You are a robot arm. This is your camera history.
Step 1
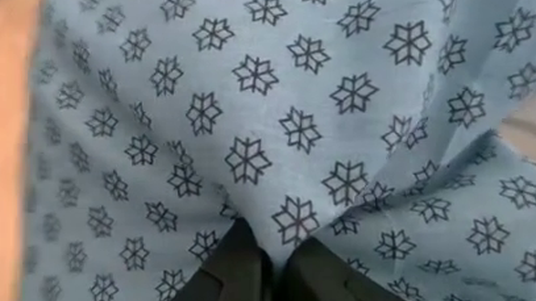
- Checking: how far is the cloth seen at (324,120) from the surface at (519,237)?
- Roughly 5.5 centimeters in a straight line.
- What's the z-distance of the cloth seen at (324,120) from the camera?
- It's 9.9 centimeters away.
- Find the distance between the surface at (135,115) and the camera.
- 10.8 centimeters or so.
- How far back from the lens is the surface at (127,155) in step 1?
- The camera is 10.9 centimeters from the surface at (127,155) in step 1.
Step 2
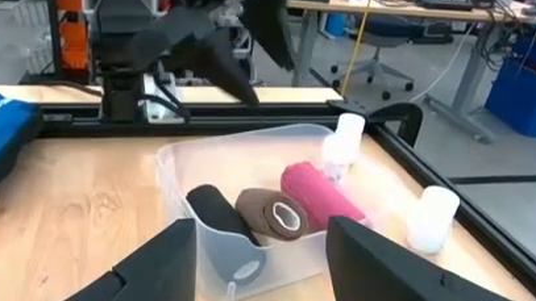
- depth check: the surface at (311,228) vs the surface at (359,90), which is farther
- The surface at (359,90), I'd say.
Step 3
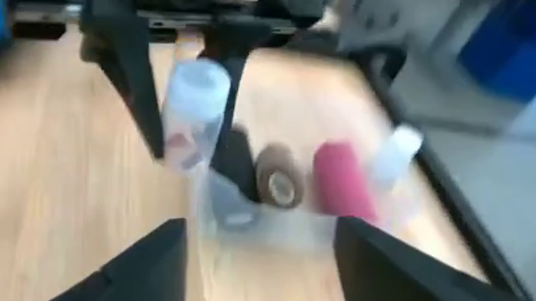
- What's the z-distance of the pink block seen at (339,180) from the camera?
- Around 41.1 centimeters.
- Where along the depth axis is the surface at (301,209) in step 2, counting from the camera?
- Maybe 41.7 centimeters.
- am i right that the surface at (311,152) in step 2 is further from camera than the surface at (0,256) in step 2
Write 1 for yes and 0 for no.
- 1
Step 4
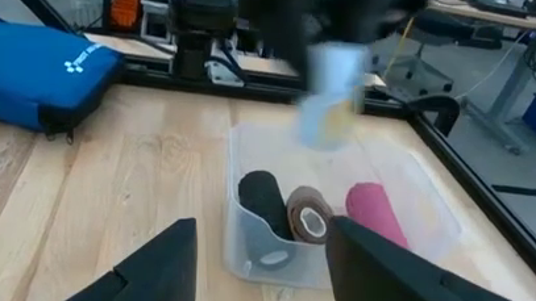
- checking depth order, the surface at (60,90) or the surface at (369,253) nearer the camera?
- Should be the surface at (369,253).
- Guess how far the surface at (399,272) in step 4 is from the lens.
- 7.5 centimeters, roughly.
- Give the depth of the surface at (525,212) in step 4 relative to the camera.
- 226.9 centimeters from the camera.
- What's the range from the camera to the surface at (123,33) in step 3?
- Approximately 20.5 centimeters.
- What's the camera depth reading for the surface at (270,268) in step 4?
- I'd estimate 35.4 centimeters.
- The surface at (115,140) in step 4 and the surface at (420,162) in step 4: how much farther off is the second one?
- The surface at (420,162) in step 4 is farther by 12.9 centimeters.
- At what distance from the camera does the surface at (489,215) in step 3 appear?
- The camera is 208.3 centimeters from the surface at (489,215) in step 3.
